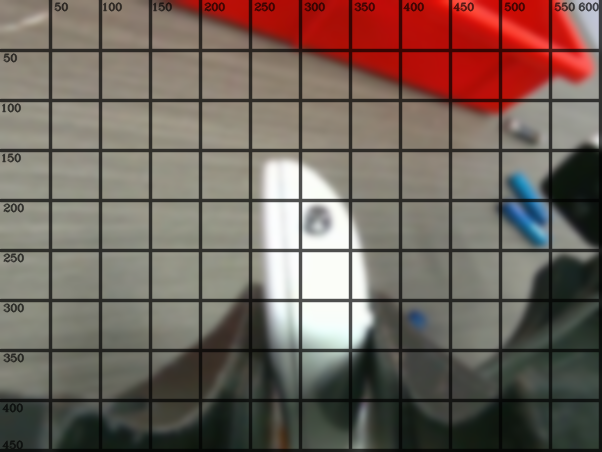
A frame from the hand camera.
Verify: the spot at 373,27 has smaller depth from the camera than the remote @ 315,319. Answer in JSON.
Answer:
{"answer": false}
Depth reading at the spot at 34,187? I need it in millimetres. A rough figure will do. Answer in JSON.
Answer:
{"answer_mm": 204}
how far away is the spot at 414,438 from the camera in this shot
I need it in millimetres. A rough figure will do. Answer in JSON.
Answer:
{"answer_mm": 62}
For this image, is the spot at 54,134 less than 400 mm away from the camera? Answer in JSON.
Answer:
{"answer": true}
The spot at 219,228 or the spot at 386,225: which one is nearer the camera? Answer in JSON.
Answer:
{"answer": "spot at 219,228"}
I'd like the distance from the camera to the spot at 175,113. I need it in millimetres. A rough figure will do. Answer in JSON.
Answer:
{"answer_mm": 257}
